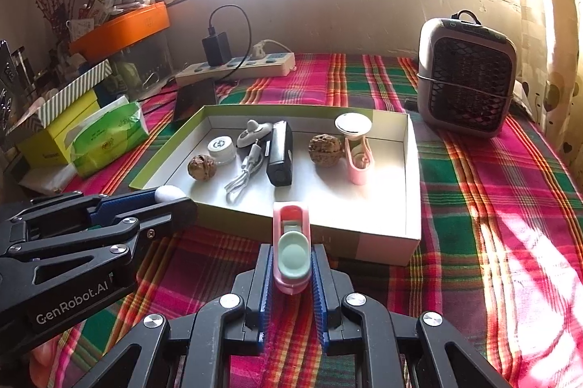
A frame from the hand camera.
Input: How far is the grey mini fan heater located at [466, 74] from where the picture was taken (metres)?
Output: 0.20
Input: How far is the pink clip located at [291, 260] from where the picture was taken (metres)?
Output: 0.11
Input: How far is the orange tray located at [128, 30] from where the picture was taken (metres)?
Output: 0.38
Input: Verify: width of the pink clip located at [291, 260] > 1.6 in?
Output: no
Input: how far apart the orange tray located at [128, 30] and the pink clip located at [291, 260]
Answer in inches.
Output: 23
